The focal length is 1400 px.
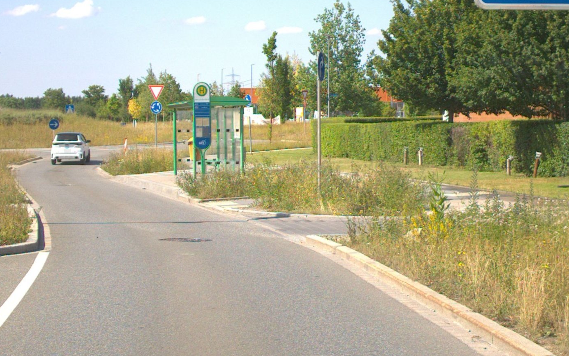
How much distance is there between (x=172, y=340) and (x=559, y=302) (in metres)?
2.89

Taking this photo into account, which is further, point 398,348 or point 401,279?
point 401,279

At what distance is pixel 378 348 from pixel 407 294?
345 cm

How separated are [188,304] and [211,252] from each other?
5598mm

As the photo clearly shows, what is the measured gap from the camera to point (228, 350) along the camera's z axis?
32.5 ft

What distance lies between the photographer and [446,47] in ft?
144

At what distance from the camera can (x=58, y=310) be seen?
12.2m

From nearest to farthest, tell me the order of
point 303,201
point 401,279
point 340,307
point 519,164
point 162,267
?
point 340,307 → point 401,279 → point 162,267 → point 303,201 → point 519,164

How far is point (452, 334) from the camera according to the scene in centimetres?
1099

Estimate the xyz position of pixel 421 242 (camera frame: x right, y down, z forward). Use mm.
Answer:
(1551, 731, 15897)

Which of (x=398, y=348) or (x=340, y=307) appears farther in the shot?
(x=340, y=307)

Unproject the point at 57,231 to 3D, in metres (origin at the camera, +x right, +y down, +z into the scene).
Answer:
(-3.58, 0.83, 22.12)

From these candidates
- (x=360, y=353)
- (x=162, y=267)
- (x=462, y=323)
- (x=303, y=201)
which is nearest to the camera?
(x=360, y=353)

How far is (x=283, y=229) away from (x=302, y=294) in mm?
9363

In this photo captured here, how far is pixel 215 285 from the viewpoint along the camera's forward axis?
1419 cm

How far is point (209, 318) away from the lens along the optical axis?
11560mm

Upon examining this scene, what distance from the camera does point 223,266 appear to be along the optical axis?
16294 mm

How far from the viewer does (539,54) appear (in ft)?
111

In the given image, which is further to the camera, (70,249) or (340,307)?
(70,249)

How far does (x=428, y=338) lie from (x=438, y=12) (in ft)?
113

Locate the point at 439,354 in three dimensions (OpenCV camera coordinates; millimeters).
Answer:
(1098, 1236, 9935)

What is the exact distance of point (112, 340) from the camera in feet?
34.3

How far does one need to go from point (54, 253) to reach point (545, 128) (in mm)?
20940
